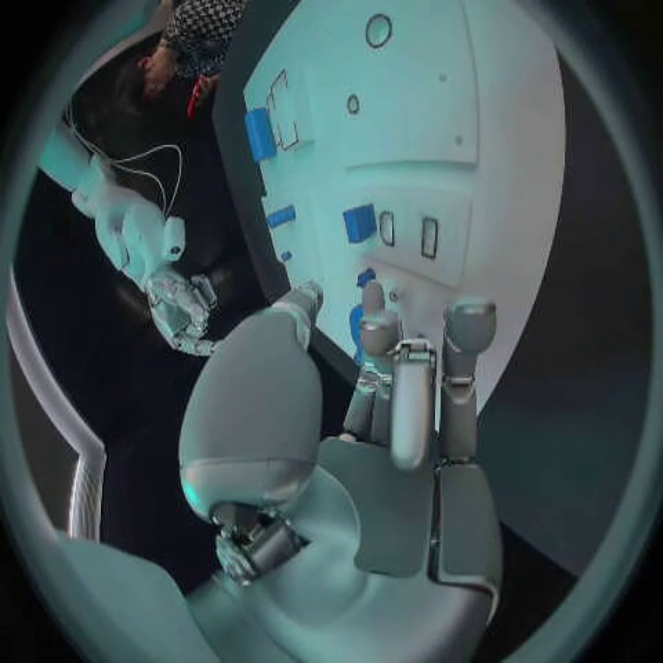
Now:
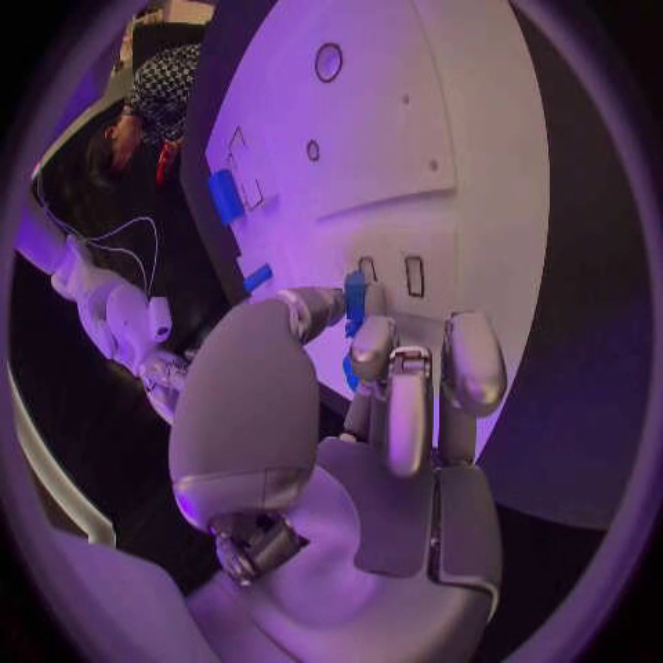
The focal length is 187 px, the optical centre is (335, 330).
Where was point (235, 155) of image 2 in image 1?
[276, 96]
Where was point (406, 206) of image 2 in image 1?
[431, 172]
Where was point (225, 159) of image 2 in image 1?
[265, 99]
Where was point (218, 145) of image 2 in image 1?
[260, 85]
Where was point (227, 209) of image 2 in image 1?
[259, 146]
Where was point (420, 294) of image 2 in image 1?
[432, 256]
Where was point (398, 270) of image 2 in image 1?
[415, 229]
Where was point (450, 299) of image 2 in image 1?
[459, 266]
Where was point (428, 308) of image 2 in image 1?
[438, 271]
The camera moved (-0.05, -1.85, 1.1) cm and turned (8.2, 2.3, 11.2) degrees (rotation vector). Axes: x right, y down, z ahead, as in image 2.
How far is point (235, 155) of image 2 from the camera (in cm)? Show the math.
Same point in image 1: (276, 96)
Lens distortion: too large to triangulate
Estimated depth ~ 15.1 cm
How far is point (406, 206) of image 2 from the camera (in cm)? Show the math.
Same point in image 1: (431, 172)
Lens distortion: too large to triangulate
Estimated depth ~ 9.9 cm
